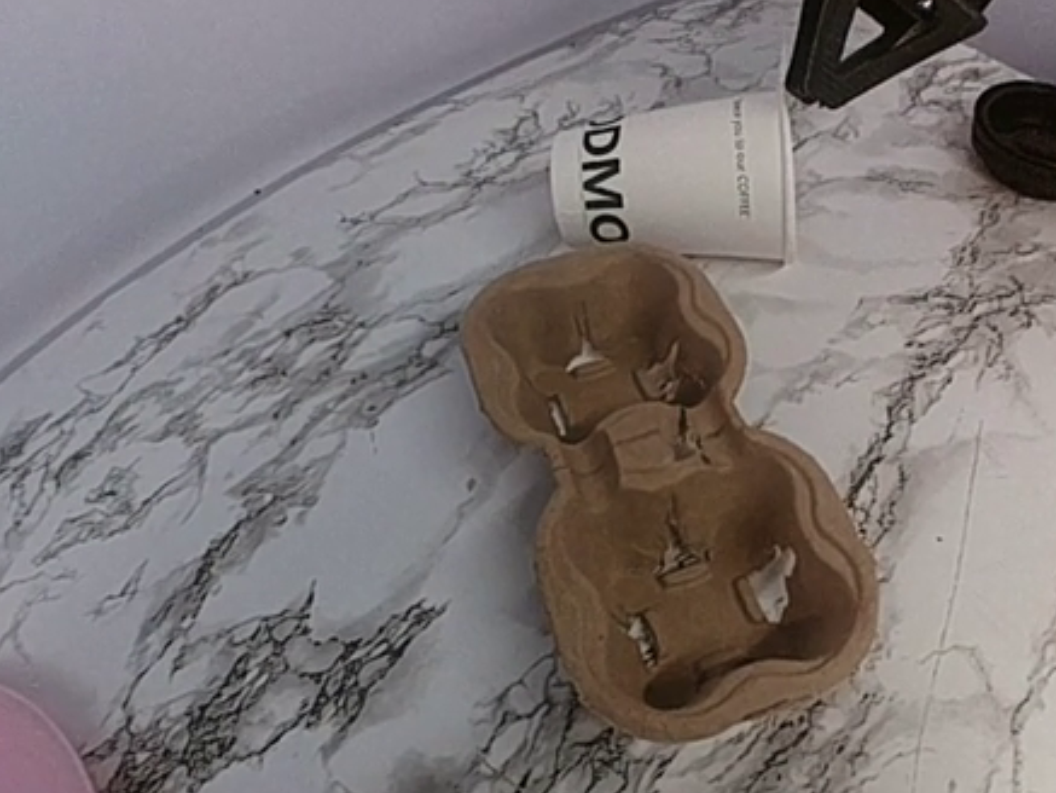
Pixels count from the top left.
### will need to grip the brown moulded-pulp cup tray, how wide is it
I need it in metres.
Around 0.091 m, I'd say.

### which one is more distant the round black plastic lid or the brown moulded-pulp cup tray
The round black plastic lid is the farther one.

